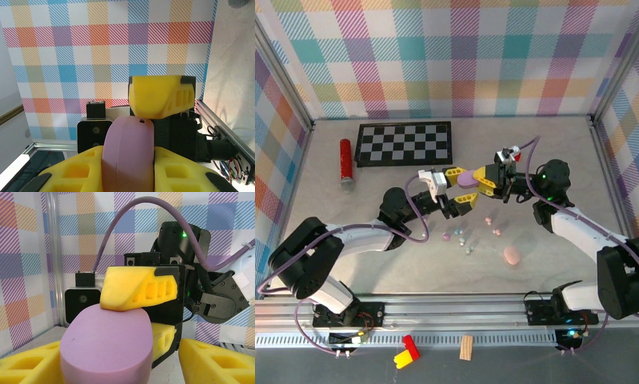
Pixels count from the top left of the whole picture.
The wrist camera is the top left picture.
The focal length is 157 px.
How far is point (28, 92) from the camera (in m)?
0.843
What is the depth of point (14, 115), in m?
2.050
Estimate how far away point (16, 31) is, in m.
0.732
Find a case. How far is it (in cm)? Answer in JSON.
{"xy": [128, 152], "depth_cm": 7.8}
